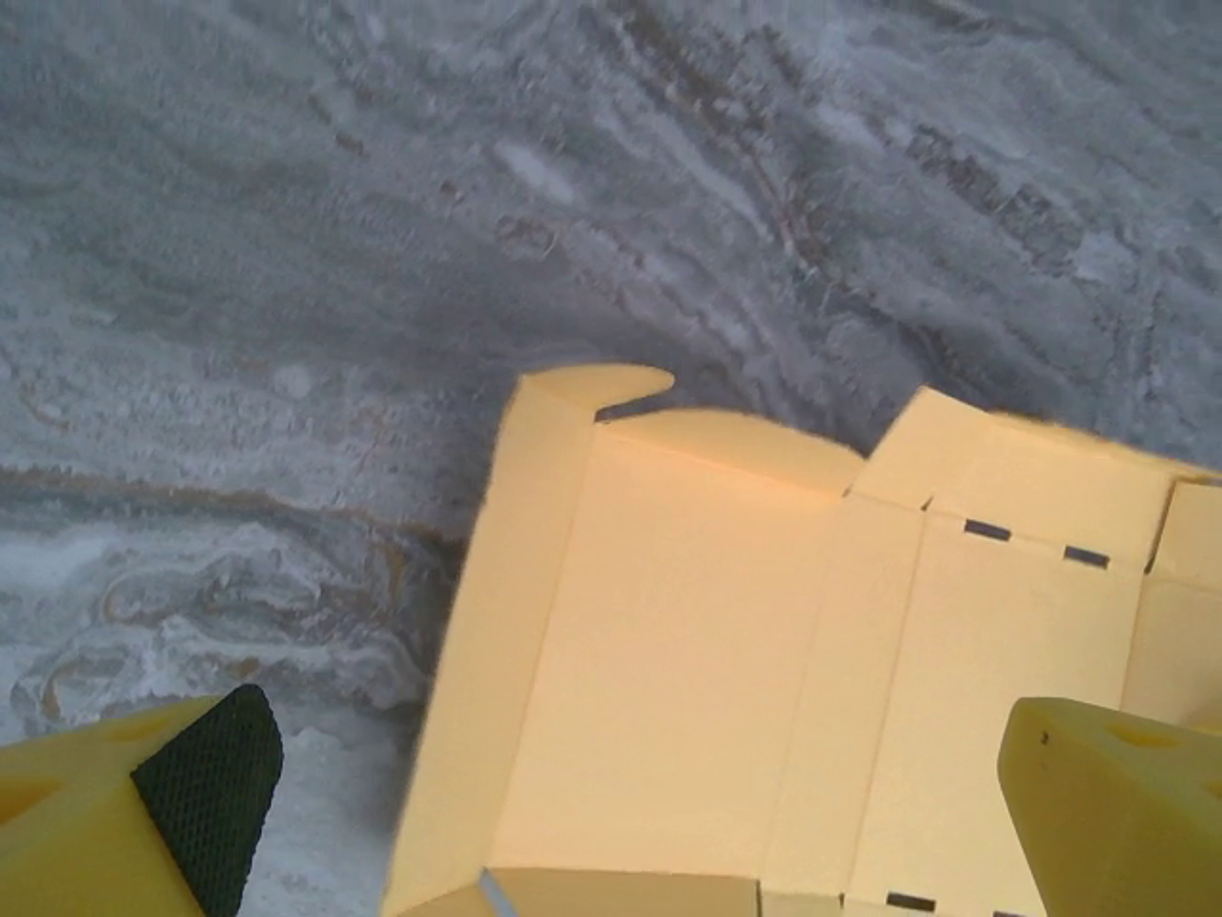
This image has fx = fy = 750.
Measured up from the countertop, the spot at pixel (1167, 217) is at 0.0 centimetres.
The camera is 24.2 centimetres above the countertop.
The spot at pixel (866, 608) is 2.1 centimetres above the countertop.
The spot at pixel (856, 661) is 1.8 centimetres above the countertop.
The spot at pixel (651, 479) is 2.0 centimetres above the countertop.
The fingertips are 15.4 centimetres off the countertop.
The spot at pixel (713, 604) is 1.5 centimetres above the countertop.
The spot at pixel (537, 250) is 0.0 centimetres above the countertop.
